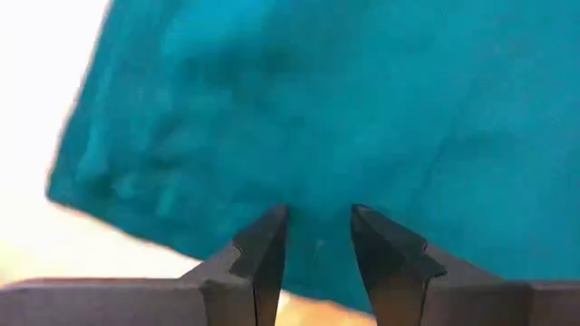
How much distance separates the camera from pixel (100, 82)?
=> 10.3 cm.
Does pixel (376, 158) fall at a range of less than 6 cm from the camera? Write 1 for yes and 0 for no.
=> 0
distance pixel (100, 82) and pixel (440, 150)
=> 13.1 cm.
